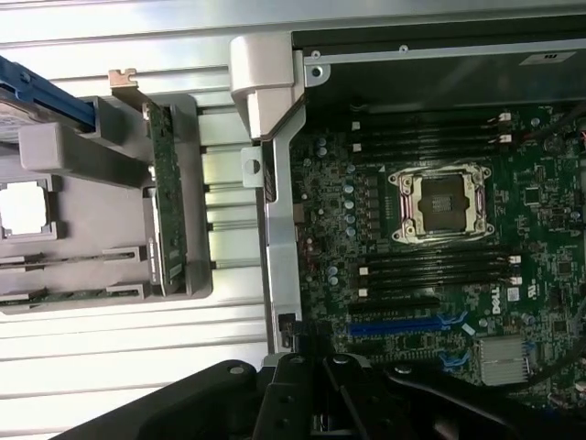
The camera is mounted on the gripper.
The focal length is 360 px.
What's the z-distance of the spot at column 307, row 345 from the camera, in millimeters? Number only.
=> 134
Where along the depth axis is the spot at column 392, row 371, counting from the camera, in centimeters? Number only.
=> 10
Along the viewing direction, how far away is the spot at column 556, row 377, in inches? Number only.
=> 14
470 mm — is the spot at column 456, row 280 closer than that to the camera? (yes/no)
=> Yes
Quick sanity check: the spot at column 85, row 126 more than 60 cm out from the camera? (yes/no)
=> No
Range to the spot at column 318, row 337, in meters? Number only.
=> 0.14
